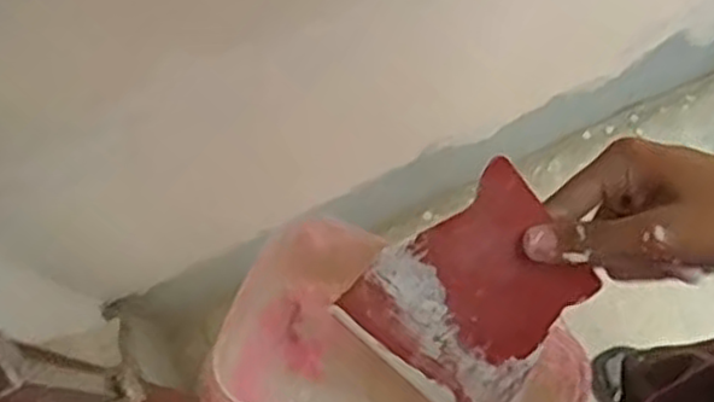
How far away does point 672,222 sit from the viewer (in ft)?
1.29

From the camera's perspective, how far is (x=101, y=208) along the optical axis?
1.09 metres

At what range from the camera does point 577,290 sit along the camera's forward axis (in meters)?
0.43

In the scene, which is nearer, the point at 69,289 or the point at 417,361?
the point at 417,361

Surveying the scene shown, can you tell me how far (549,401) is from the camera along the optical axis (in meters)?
0.46

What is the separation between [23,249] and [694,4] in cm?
98.2

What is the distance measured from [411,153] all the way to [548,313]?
33.70 inches

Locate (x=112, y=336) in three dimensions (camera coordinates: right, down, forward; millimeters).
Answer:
(-313, 174, 1093)

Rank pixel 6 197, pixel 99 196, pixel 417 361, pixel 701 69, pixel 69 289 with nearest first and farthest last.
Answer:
pixel 417 361 → pixel 6 197 → pixel 99 196 → pixel 69 289 → pixel 701 69

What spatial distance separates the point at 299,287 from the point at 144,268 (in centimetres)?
82.5

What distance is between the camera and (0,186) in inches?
37.02

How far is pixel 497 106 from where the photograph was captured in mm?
1284

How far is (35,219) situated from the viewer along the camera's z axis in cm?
103.2

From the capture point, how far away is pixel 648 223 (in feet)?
1.29

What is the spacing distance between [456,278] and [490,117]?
920 millimetres

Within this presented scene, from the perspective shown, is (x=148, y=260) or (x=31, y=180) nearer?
(x=31, y=180)

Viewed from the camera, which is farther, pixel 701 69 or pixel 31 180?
pixel 701 69

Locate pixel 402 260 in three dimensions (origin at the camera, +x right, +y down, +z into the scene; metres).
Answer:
(0.021, 0.027, 0.390)

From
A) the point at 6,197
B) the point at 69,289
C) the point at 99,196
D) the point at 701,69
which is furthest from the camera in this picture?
the point at 701,69

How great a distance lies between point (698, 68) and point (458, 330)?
1.33 m

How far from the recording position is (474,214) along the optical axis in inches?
15.51

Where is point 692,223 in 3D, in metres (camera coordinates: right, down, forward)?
(0.156, 0.011, 0.393)

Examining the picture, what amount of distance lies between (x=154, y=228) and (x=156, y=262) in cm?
8.7
